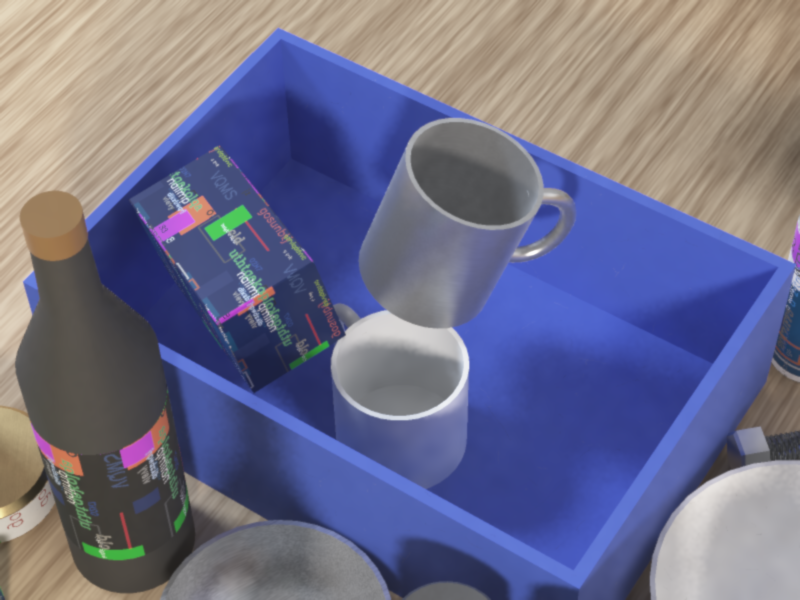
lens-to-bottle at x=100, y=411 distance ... 36.0 inches
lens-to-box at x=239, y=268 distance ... 40.6 inches
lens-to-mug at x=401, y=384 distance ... 45.1 inches
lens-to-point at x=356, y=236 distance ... 48.4 inches
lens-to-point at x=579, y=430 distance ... 44.3 inches
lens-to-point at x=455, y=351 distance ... 42.6 inches
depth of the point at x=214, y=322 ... 40.2 inches
